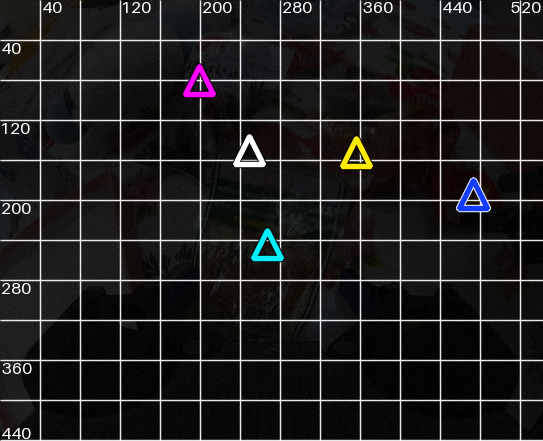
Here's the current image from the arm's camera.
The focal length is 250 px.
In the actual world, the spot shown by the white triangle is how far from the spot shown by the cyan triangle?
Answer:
3.6 inches
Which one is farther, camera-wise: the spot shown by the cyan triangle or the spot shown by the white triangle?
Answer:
the spot shown by the white triangle
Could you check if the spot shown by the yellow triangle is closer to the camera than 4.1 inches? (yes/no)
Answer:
no
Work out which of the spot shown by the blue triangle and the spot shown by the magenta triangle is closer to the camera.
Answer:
the spot shown by the blue triangle
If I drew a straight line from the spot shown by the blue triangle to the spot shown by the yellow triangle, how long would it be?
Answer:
4.6 inches
